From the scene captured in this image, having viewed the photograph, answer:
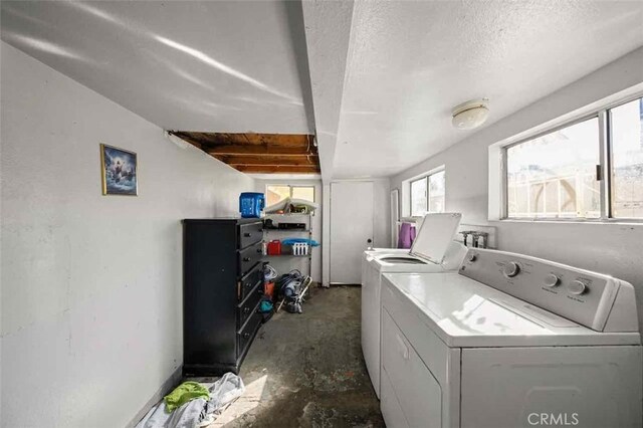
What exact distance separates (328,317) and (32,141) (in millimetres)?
2954

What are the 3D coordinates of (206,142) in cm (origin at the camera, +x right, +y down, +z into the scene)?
(-115, -72, 216)

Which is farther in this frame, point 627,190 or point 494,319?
point 627,190

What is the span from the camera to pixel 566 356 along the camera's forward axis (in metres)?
0.71

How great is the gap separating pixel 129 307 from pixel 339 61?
1.84 meters

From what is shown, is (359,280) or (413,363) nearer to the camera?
(413,363)

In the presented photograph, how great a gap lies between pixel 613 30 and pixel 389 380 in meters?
1.89

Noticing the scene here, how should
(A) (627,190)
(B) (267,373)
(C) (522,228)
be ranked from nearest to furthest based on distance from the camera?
(A) (627,190) → (C) (522,228) → (B) (267,373)

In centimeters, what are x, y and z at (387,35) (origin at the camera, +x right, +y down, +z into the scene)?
(25, -68, 83)

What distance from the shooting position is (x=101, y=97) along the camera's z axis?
3.94 ft

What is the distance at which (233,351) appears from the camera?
190 cm

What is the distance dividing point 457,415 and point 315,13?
135 cm

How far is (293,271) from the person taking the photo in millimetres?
3822

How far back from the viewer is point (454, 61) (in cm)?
97

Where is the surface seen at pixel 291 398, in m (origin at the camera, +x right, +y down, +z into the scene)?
(-0.23, 1.41, 1.65)

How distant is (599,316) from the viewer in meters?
0.74

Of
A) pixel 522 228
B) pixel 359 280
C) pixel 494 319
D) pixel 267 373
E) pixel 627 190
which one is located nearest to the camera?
pixel 494 319

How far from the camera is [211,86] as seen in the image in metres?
1.13

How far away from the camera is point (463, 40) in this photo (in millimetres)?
854

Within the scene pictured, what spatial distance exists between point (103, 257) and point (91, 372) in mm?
597

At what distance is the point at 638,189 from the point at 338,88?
1.45 meters

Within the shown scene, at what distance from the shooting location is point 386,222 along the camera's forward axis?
421cm

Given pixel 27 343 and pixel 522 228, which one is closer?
pixel 27 343
